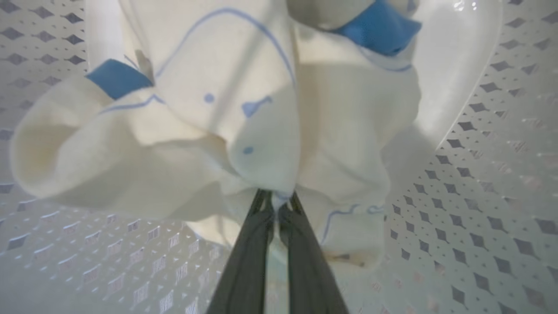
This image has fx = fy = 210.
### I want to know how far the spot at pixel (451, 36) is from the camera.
~13.5 cm

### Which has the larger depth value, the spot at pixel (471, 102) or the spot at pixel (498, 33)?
the spot at pixel (471, 102)

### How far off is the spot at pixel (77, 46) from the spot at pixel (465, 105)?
~29.4 cm

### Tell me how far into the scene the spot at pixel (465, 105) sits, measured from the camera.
~15.5 cm

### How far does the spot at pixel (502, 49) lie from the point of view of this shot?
~13.6 cm

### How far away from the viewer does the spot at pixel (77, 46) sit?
~15.1 cm

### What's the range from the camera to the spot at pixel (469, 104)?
~15.4 cm

